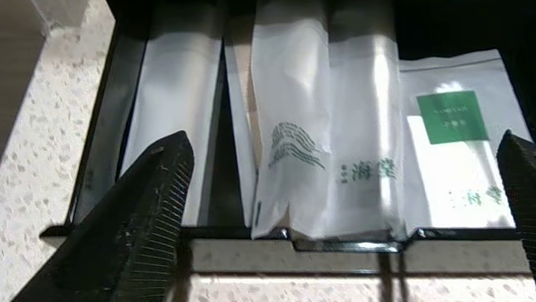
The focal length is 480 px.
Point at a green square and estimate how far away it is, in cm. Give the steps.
Pixel: (452, 119)
Endpoints: (423, 120), (480, 114)
Size in the image = √((480 - 423)² + (120 - 114)²) = 57 px
Real size ≈ 2.7 cm
Distance = focal length × real size / size in the image = 480 × 2.7 / 57 = 22.7 cm
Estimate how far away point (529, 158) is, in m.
0.107
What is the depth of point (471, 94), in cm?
23.0
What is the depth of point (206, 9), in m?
0.240
